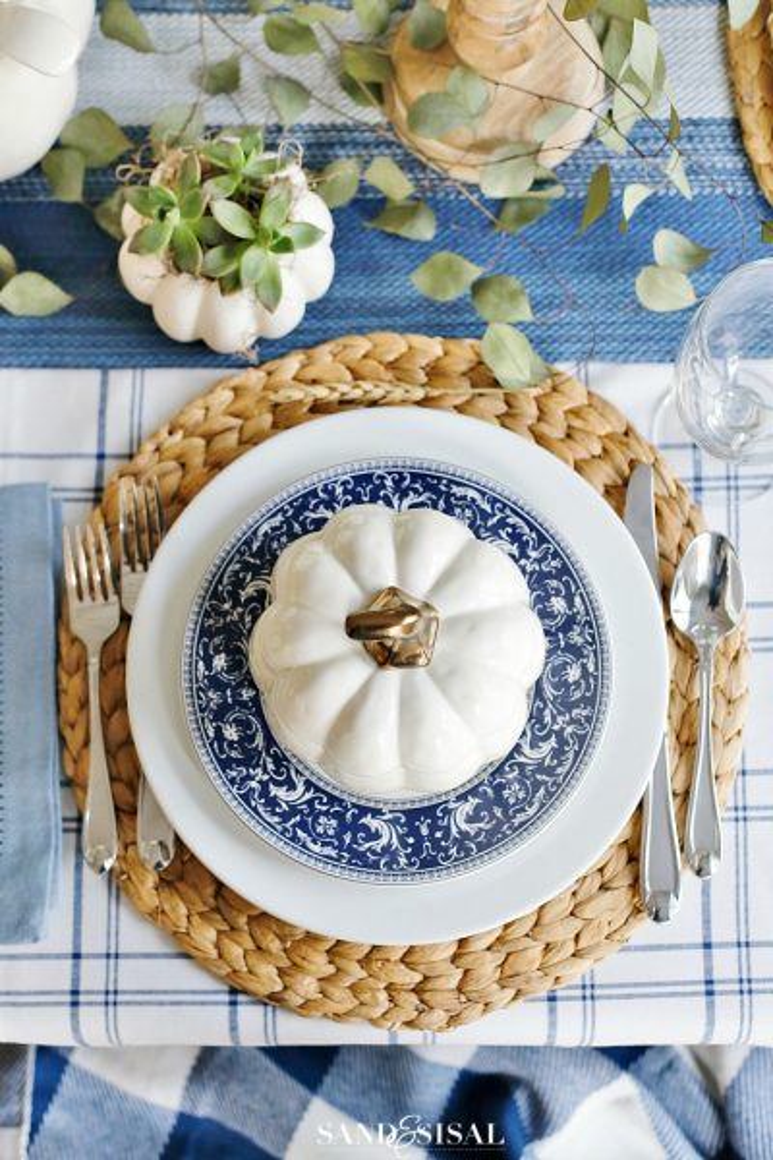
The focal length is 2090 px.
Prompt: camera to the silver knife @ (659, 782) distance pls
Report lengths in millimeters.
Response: 1092

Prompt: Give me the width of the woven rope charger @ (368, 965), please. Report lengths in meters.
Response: 0.361

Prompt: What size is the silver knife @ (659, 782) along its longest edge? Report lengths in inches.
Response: 9.4

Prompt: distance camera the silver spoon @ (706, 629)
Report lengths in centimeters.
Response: 111.2

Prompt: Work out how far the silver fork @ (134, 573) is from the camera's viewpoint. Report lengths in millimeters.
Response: 1120

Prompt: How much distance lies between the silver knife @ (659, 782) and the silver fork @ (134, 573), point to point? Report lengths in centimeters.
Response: 30.0

